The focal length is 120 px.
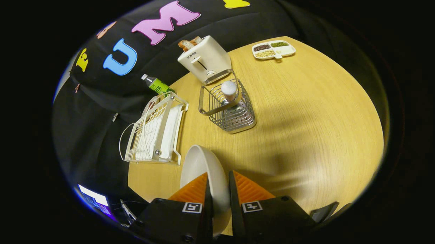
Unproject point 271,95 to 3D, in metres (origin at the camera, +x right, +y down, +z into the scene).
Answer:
(0.125, -0.074, 0.244)

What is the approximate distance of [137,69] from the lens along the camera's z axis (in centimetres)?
58.4

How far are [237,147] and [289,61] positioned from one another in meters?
0.318

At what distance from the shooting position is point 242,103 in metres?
0.200

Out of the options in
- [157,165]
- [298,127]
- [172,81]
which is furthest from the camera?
[172,81]

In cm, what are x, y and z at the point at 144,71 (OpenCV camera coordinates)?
(-51.9, -41.4, 62.1)

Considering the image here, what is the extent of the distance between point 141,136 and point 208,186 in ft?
2.081

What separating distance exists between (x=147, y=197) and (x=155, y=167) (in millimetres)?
192

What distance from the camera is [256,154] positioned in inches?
8.21

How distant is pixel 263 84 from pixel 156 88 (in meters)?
0.461

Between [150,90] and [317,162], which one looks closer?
[317,162]

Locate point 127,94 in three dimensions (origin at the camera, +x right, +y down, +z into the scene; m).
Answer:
(-0.800, -0.295, 0.769)

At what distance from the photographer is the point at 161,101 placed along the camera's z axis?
39.6cm

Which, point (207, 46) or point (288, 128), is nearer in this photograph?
point (288, 128)

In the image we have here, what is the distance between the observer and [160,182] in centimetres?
33.3

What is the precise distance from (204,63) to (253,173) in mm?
366

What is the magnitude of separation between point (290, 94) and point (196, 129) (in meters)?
0.280

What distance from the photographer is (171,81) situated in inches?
29.61

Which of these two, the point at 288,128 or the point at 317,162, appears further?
the point at 288,128

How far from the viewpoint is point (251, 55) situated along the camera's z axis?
36.4 centimetres

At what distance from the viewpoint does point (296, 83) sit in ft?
0.703

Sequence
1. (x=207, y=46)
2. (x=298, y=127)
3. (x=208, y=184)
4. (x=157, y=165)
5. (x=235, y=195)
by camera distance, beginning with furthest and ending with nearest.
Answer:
(x=157, y=165), (x=207, y=46), (x=298, y=127), (x=208, y=184), (x=235, y=195)

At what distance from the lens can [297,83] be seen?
0.212m
